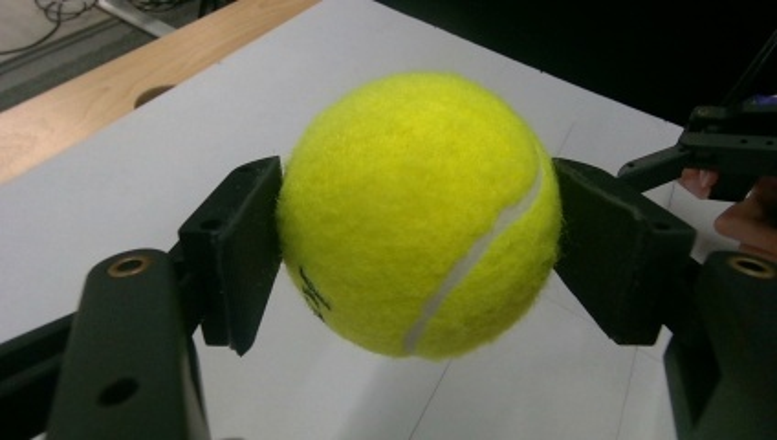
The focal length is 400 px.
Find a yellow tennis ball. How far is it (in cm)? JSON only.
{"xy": [418, 204], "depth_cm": 7.9}
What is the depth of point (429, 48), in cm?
41.5
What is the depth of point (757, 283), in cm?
6.5
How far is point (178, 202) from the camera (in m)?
0.27
